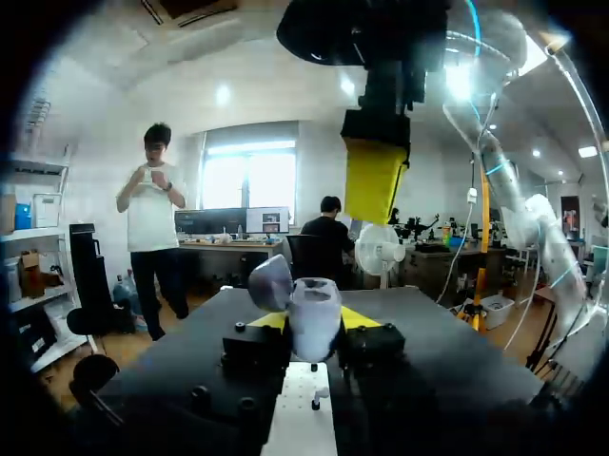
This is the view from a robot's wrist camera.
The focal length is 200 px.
Query: what is distance of the surface at (274, 159) to the camera
(A) 4.4m
(B) 10.7m
(C) 2.9m
(D) 6.9m
Result: (C) 2.9m
Query: From the camera's point of view, is the open lavender-white earbud case at (313, 322) or the surface at (435, 92) farther away?
(A) the surface at (435, 92)
(B) the open lavender-white earbud case at (313, 322)
Result: (A) the surface at (435, 92)
Query: which is deeper the surface at (294, 161) or the surface at (237, 303)
(A) the surface at (294, 161)
(B) the surface at (237, 303)
Result: (A) the surface at (294, 161)
Query: depth from camera for the surface at (470, 167)
(A) 2.5m
(B) 1.2m
Result: (A) 2.5m
Query: Which is more close to camera, the surface at (193, 140) or the surface at (172, 119)?
(A) the surface at (193, 140)
(B) the surface at (172, 119)
Result: (B) the surface at (172, 119)
Query: dist the surface at (435, 92) to the open lavender-white earbud case at (313, 322)?
(A) 1.5m
(B) 3.0m
Result: (B) 3.0m
